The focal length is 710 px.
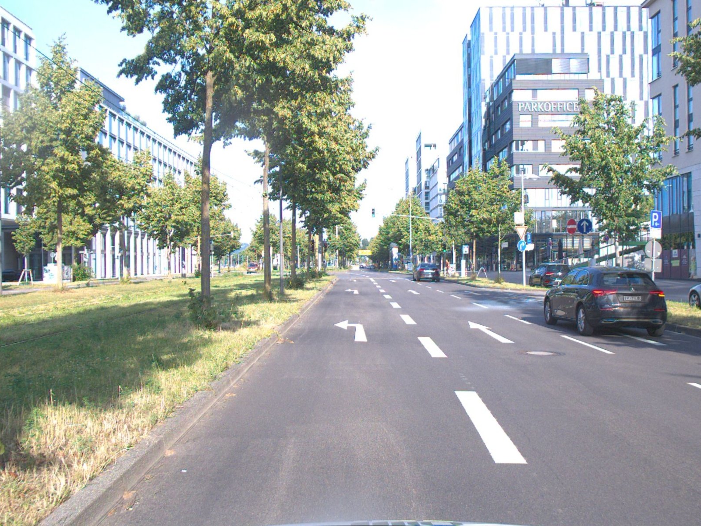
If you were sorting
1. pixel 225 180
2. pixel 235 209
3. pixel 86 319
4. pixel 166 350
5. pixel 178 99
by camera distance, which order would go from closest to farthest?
pixel 166 350 < pixel 178 99 < pixel 86 319 < pixel 235 209 < pixel 225 180

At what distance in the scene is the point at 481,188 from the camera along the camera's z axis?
44.3 metres

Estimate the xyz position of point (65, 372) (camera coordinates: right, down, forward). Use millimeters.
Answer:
(-3516, 1295, 8855)

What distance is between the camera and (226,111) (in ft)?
41.9

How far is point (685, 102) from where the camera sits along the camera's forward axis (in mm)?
46360

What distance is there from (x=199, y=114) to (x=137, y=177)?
2960cm

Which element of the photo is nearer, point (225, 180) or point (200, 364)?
point (200, 364)

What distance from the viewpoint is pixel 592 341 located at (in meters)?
14.0

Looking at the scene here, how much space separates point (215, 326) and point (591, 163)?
14635 millimetres

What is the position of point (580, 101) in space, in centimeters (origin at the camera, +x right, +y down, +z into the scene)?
(785, -525, 2396)

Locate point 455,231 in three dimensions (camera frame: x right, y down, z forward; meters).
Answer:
(9.29, -2.65, 62.38)

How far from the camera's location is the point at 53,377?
8.11 meters

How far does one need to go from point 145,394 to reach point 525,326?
11.7 metres

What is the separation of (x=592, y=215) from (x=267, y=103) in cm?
1387

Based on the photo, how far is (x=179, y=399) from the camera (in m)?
6.96

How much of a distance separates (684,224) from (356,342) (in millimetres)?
40518

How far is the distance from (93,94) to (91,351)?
27.0 metres

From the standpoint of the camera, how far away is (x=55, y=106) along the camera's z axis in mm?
34566

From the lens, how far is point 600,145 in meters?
23.0

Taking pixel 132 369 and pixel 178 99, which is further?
pixel 178 99

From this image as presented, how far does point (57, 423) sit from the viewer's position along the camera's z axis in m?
5.72

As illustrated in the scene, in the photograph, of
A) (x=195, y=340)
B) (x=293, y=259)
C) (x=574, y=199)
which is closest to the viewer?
(x=195, y=340)

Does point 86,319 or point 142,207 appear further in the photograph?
point 142,207
